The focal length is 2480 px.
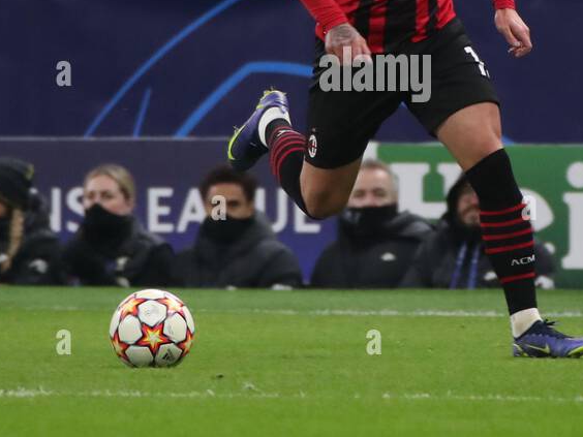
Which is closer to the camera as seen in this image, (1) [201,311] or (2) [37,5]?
(1) [201,311]

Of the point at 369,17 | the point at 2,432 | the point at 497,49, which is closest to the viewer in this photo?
the point at 2,432

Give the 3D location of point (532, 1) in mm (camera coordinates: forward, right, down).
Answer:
(15324, 1501, -1349)

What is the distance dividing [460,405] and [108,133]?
25.3 feet

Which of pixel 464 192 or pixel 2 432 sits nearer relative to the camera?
pixel 2 432

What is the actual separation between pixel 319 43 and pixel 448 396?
185 cm

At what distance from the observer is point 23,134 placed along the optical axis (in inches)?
618

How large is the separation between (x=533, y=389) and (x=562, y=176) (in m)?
5.99

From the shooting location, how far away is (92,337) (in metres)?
10.9

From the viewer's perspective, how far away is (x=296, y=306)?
12987 mm

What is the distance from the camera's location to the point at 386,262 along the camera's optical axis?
47.6 ft

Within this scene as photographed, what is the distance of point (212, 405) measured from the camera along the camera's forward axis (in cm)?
825

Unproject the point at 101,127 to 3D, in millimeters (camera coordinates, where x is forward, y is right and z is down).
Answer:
(15664, -1197, -575)

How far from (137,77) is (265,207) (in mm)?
1315

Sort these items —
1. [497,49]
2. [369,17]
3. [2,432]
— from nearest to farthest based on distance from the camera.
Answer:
[2,432] < [369,17] < [497,49]

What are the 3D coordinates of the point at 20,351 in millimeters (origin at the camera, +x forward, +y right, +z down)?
(10189, -1108, 544)

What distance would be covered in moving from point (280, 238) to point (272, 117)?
13.0 feet

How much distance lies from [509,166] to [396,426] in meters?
1.93

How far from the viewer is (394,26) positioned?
955cm

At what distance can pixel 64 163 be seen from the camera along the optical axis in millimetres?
14944

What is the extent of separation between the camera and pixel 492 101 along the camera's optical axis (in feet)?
30.7

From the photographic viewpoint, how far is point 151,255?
47.3 ft

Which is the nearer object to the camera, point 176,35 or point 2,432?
point 2,432
